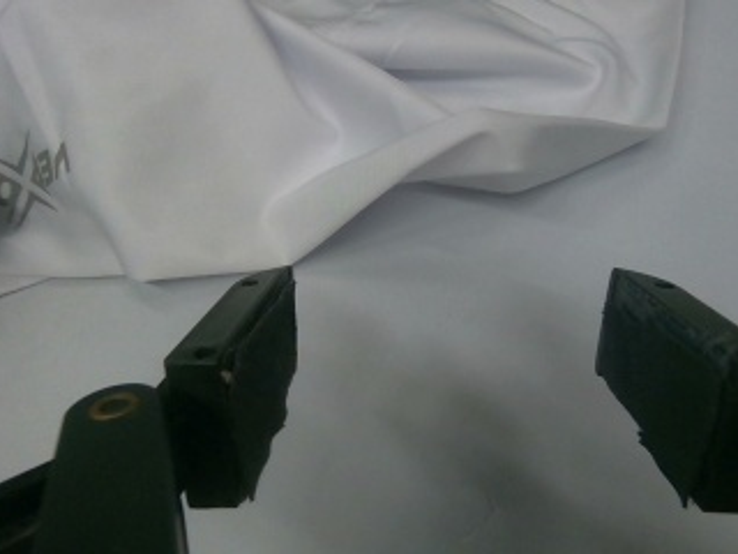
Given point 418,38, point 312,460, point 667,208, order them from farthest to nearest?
point 418,38, point 667,208, point 312,460

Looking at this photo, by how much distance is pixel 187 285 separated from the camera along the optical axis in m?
0.163

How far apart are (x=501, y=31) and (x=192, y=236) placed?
145mm

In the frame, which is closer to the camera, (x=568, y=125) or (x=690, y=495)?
(x=690, y=495)

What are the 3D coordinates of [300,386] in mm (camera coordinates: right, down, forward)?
(-19, 30, 140)

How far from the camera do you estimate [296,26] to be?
0.179 meters

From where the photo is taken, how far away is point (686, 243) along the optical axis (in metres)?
0.144

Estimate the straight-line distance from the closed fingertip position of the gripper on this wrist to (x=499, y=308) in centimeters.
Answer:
3.9

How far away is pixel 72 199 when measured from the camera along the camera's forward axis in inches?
6.86

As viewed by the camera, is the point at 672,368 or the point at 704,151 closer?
the point at 672,368

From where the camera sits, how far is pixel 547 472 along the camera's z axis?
119mm

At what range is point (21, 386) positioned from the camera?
148 mm

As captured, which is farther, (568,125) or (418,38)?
(418,38)

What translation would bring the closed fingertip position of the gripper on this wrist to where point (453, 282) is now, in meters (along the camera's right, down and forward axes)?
(0.010, -0.005, 0.038)

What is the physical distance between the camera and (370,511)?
4.76 inches

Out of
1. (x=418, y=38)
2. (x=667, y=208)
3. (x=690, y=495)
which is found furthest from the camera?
(x=418, y=38)

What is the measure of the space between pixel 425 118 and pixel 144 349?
11.4 centimetres

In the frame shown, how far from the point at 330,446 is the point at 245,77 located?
128mm

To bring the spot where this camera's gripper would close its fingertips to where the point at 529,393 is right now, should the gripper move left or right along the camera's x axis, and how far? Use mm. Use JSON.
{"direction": "right", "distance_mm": 27}

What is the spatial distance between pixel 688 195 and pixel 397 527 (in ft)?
0.432

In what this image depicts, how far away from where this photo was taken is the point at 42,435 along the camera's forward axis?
0.140m

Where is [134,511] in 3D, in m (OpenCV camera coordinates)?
(-0.023, 0.023, 0.051)

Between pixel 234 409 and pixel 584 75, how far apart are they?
0.592ft

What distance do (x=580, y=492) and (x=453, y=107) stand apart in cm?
13.6

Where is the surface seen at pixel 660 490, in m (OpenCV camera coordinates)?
(0.068, 0.050, 0.113)

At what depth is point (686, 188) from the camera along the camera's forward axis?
6.05 inches

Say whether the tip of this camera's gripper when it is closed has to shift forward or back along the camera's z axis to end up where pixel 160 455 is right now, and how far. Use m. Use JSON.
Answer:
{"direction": "back", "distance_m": 0.054}
